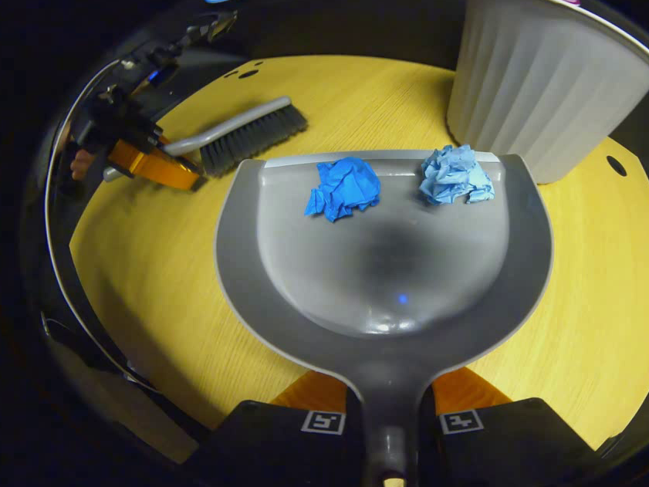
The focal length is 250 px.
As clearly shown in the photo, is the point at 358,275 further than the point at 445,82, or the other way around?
the point at 445,82

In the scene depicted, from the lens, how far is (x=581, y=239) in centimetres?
13.9

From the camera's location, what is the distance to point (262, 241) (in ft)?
0.574

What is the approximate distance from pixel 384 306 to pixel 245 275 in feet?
0.289

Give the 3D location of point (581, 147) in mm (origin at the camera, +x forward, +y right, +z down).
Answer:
(102, 201, -94)

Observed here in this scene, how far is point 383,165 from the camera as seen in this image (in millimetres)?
167

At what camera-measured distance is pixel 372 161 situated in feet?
0.547

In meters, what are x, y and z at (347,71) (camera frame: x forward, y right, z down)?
(0.317, 0.015, -0.323)

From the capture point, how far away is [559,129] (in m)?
0.099

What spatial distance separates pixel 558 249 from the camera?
5.70 inches

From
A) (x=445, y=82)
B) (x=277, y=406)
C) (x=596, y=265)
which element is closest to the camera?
(x=277, y=406)

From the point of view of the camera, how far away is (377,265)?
154 mm

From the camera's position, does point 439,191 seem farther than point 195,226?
No

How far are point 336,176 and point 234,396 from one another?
0.211 meters

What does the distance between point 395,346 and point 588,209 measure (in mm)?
264

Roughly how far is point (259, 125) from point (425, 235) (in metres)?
0.213

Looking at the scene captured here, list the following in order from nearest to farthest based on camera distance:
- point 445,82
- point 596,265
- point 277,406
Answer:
1. point 277,406
2. point 596,265
3. point 445,82

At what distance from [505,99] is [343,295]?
199mm

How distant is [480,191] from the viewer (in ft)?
0.472

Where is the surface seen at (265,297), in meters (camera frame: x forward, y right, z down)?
(0.146, -0.038, 0.037)

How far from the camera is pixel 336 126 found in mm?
255

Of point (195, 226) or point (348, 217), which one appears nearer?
point (348, 217)

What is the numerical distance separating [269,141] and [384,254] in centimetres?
18.6
